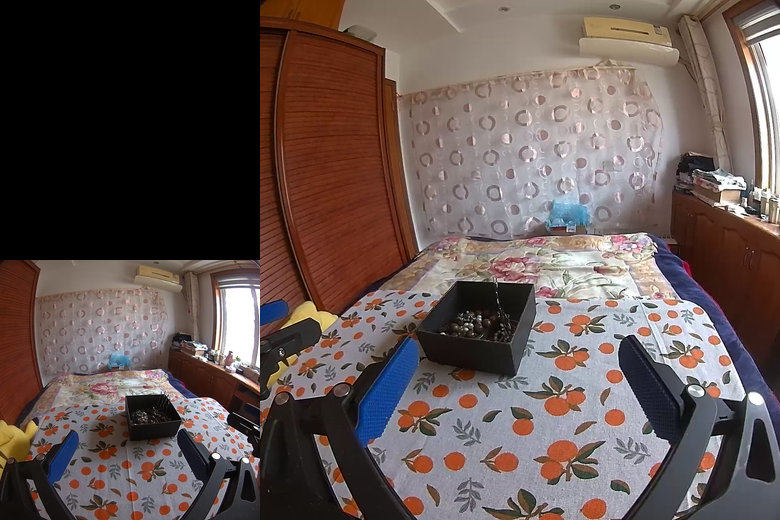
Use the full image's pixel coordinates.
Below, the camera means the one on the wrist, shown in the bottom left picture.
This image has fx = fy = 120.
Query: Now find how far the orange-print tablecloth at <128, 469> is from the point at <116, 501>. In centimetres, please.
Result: 7 cm
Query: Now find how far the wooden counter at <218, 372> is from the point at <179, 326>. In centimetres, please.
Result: 135 cm
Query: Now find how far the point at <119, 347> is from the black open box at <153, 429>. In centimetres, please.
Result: 201 cm
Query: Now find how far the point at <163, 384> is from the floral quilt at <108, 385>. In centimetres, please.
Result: 58 cm
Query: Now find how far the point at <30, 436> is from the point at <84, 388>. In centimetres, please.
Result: 78 cm
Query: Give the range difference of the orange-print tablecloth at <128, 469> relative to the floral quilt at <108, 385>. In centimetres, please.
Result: -101 cm
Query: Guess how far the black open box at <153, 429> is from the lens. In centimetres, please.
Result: 27 cm
